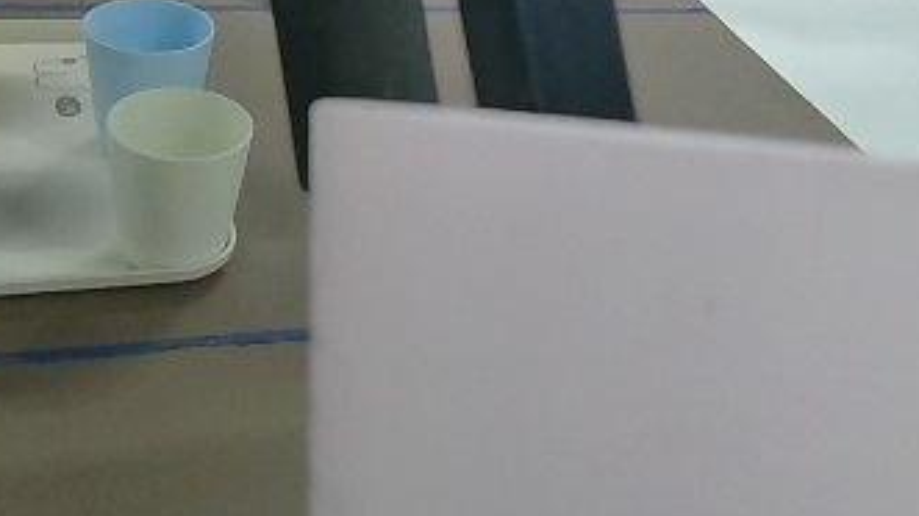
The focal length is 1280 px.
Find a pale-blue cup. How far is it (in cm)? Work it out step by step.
Position in the image: (145, 43)
Edges: (90, 66), (209, 52)
Size in the image = √((209 − 90)² + (66 − 52)²) = 120 px
Real size ≈ 6.9 cm
Depth = focal length × real size ÷ size in the image = 1280 × 6.9 ÷ 120 = 73.6 cm
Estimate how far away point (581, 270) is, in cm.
12.7
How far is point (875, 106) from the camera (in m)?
1.30
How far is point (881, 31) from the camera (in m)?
1.49
